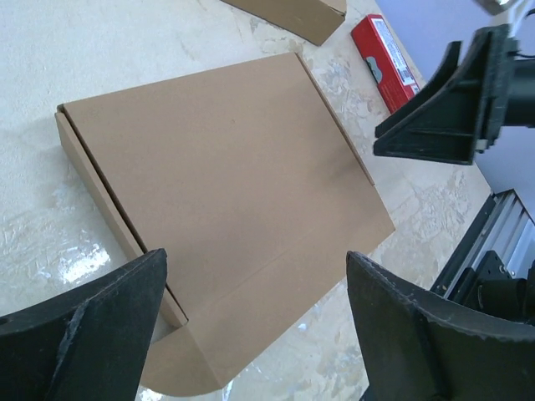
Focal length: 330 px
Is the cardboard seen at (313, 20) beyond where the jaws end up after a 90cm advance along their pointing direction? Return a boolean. false
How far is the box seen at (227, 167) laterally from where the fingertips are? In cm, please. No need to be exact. 3cm left
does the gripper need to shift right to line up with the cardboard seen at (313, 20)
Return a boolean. true
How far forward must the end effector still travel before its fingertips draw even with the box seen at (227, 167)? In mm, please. 134mm
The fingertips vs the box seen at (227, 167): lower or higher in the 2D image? lower
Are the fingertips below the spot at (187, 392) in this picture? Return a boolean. false
